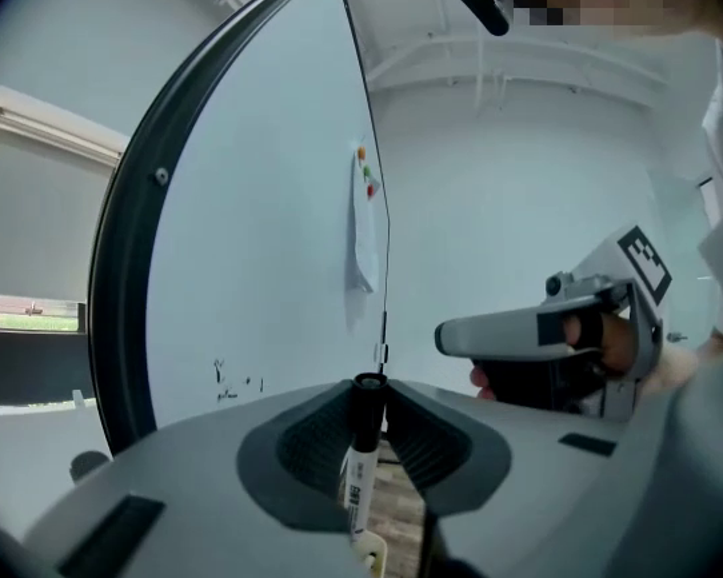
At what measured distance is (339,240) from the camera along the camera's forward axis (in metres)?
0.275

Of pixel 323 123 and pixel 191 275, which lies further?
pixel 323 123

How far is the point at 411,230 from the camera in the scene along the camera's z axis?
148.3 cm

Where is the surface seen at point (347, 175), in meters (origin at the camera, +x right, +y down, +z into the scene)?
(-0.022, -0.175, 0.284)

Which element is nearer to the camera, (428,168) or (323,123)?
(323,123)

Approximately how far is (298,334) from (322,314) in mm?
58

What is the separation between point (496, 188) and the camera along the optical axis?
4.112 feet

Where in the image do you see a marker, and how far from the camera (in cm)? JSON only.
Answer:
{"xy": [362, 451], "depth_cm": 10.7}

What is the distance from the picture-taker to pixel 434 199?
143.3 cm

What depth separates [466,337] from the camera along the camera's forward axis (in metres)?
0.112

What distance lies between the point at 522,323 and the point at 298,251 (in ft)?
0.559

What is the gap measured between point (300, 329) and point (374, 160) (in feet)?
1.804

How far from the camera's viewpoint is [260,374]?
12.4cm

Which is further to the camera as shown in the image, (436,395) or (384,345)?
(384,345)

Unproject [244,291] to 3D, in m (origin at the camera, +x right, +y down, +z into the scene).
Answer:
(-0.068, 0.002, 0.109)

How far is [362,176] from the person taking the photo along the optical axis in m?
0.383

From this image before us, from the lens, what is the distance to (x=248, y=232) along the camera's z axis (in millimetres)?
107

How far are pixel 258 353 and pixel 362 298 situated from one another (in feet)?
1.151
